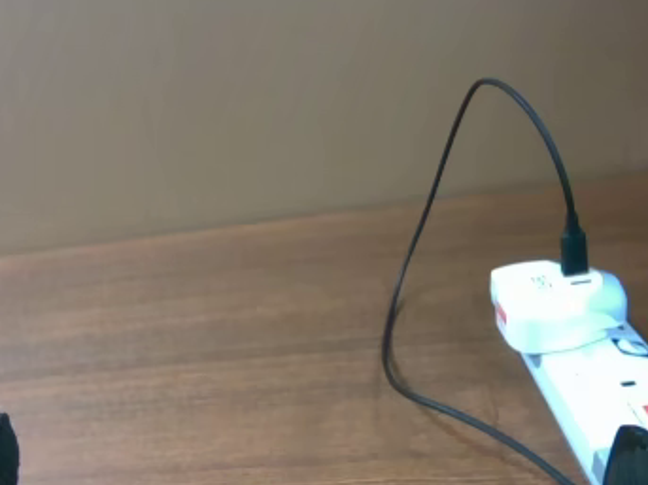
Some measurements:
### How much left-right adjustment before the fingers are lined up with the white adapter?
Right by 15.3 cm.

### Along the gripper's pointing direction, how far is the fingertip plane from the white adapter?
Approx. 18.3 cm.

